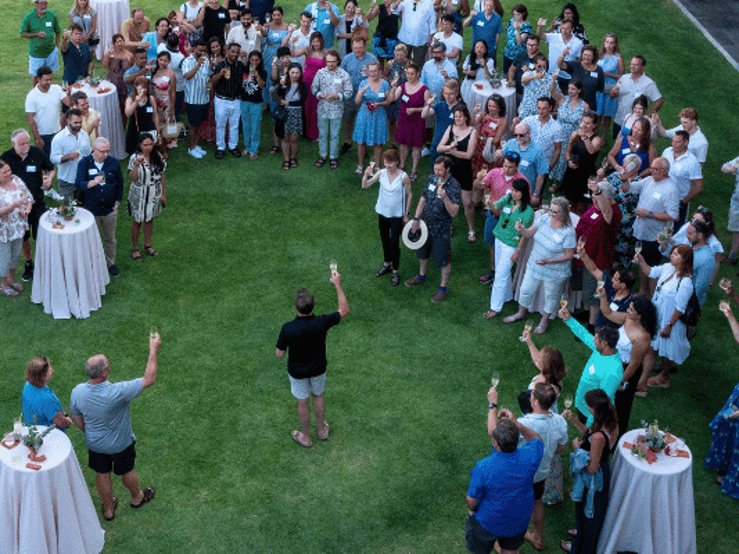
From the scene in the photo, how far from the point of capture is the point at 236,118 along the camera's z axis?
12753 millimetres

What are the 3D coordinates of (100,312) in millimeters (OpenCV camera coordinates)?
(-2541, 334, 9895)

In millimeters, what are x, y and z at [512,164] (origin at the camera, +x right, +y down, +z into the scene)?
(1336, -1060, 10030)

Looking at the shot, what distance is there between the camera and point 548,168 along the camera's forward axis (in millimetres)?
11469

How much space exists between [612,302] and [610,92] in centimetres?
461

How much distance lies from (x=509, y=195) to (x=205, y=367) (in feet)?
10.2

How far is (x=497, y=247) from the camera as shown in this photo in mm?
10031

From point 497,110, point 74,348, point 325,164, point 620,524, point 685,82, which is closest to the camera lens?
point 620,524

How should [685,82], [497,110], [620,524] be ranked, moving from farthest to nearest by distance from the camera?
[685,82] > [497,110] > [620,524]

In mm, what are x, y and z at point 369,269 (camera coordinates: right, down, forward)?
(-3, -78, 10867)

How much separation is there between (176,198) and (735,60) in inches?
358

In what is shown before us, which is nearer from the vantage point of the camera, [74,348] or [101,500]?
[101,500]

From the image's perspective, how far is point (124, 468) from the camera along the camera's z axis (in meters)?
7.23

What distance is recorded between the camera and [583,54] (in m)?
12.1

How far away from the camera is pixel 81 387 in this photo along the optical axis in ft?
22.1

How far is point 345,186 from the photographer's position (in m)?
12.6

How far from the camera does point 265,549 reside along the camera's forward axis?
7324mm

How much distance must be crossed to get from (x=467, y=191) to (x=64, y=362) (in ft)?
15.5

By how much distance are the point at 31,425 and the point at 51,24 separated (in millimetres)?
7984

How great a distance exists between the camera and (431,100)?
11.8m

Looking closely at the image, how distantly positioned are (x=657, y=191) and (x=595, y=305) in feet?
3.99

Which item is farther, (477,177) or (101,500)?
(477,177)

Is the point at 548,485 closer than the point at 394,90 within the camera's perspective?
Yes
